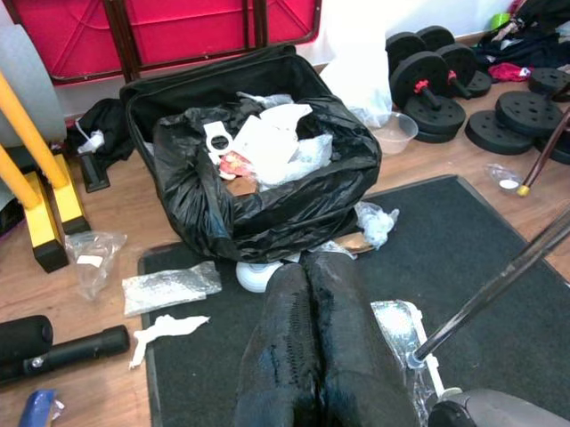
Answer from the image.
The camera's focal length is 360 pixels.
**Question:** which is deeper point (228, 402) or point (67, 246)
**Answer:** point (67, 246)

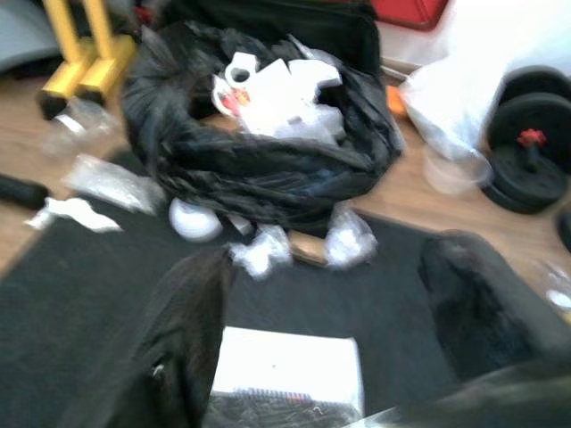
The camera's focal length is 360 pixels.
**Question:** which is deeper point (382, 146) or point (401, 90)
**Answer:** point (401, 90)

